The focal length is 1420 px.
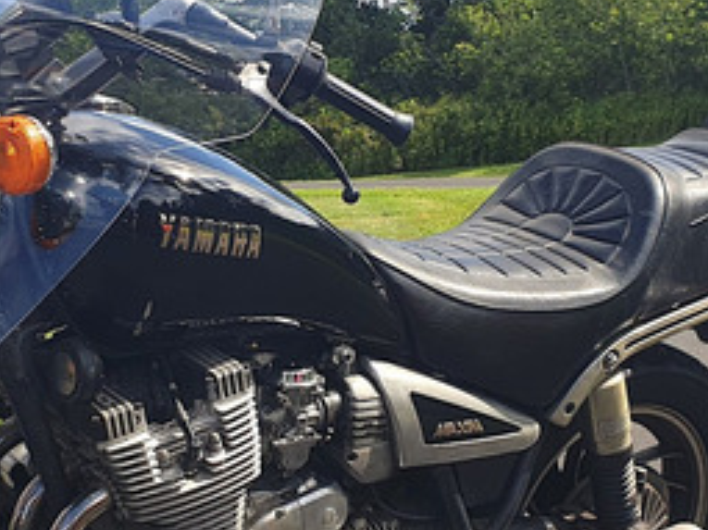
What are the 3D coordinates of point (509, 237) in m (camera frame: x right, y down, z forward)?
(0.37, -0.07, 3.52)

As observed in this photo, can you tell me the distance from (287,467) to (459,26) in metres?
31.0

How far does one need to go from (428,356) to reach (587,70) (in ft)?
92.0

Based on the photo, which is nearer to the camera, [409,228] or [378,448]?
[378,448]

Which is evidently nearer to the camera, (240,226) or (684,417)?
(240,226)

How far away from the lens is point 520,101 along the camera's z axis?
30.2 m

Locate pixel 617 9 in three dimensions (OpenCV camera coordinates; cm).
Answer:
(537, -526, 2963)

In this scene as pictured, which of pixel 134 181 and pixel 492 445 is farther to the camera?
pixel 492 445

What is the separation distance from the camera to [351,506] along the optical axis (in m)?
2.96

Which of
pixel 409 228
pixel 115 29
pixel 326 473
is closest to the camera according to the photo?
pixel 115 29

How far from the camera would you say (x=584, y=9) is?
98.3 feet

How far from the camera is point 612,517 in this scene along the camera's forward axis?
348 cm

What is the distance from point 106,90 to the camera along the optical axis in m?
2.53

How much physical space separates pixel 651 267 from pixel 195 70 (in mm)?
1344

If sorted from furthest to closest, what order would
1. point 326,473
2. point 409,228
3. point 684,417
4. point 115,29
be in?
1. point 409,228
2. point 684,417
3. point 326,473
4. point 115,29

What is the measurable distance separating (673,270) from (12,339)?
1.66 m

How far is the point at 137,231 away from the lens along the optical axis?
2493 mm

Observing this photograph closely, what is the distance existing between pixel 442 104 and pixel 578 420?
2737 cm

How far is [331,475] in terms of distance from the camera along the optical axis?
2.89 meters

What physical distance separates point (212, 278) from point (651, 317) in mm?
1233

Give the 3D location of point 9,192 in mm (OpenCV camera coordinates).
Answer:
(-553, -115, 2237)

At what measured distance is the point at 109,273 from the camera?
8.22 feet

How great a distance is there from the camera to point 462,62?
31405 millimetres
